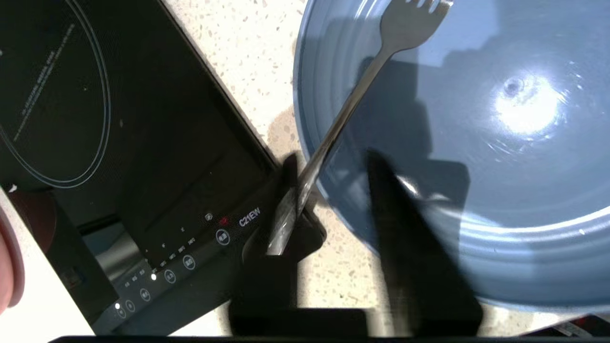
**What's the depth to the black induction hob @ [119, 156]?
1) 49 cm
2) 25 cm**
2

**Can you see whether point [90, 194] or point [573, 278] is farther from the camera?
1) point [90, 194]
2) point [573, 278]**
1

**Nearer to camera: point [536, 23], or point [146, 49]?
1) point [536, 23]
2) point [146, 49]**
1

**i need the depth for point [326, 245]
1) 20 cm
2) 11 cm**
1

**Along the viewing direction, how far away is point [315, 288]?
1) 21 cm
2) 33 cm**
1

